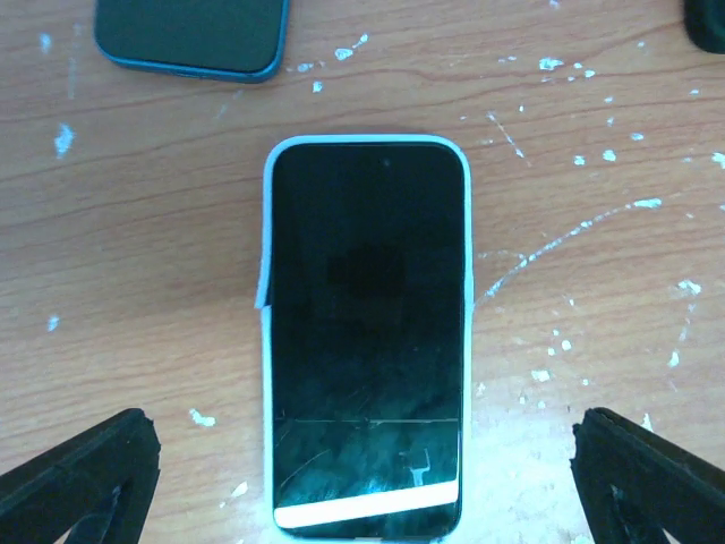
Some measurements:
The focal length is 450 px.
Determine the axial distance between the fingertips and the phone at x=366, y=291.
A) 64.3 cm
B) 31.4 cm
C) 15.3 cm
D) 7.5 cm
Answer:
D
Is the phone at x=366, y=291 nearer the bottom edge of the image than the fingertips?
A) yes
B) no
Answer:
B
